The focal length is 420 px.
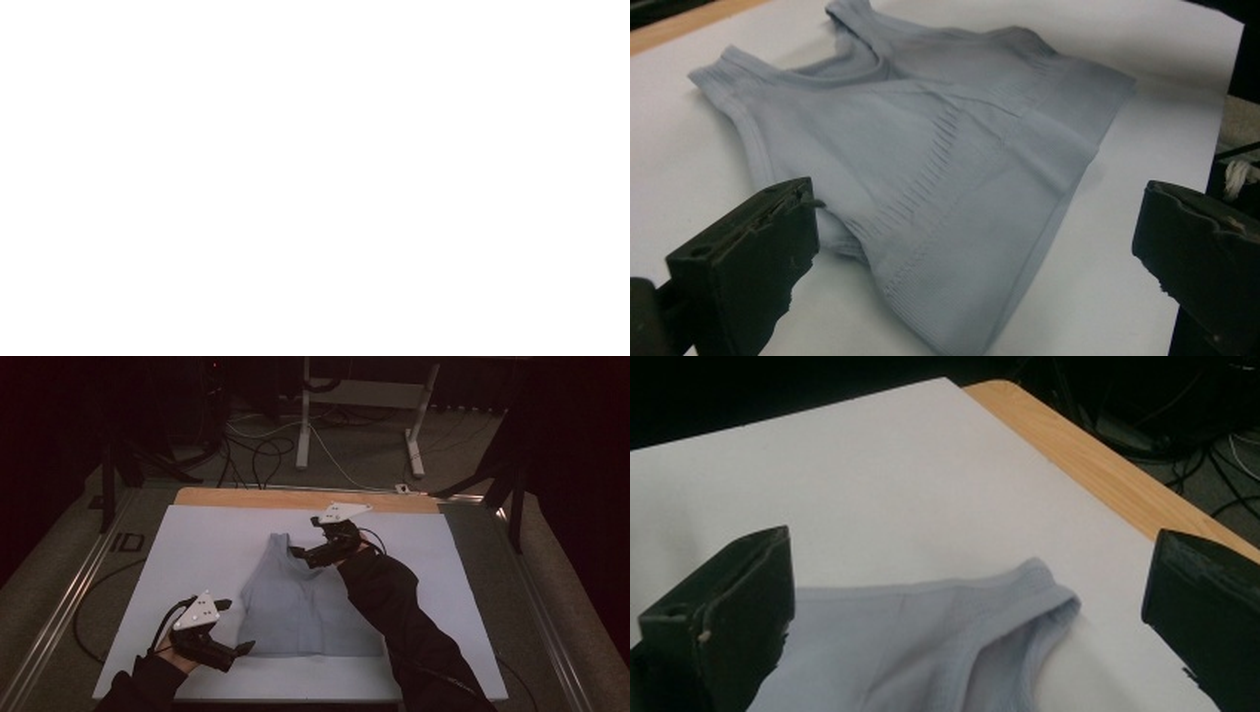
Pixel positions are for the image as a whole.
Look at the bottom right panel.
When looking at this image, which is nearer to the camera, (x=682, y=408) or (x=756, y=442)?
(x=756, y=442)

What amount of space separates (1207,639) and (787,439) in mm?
409

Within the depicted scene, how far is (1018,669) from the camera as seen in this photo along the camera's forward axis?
0.801 feet

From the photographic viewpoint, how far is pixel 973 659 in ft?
0.748

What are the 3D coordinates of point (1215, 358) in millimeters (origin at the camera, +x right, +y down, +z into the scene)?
(803, -523, 1259)

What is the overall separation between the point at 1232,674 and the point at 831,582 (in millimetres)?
256

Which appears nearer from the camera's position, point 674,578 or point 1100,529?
point 674,578

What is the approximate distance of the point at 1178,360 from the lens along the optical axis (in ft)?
4.259

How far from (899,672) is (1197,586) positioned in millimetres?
178

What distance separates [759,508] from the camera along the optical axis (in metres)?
0.343

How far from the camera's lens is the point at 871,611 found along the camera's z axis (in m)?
0.266

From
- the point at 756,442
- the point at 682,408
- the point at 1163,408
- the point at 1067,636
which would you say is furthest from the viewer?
the point at 1163,408

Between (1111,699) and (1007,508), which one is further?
(1007,508)

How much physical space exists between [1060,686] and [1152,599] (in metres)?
0.177

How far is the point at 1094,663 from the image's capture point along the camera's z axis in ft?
0.865

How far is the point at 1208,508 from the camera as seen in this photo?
1357mm

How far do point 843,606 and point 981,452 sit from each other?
0.218m

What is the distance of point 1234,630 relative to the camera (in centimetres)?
7.2

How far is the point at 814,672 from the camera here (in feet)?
0.785

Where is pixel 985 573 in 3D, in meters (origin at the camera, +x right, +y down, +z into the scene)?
(0.029, 0.029, 0.309)

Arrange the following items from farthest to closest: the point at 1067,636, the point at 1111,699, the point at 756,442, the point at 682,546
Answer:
the point at 756,442 → the point at 682,546 → the point at 1067,636 → the point at 1111,699

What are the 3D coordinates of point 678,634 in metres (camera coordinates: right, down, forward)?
(-0.038, 0.014, 0.058)

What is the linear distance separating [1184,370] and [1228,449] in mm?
486
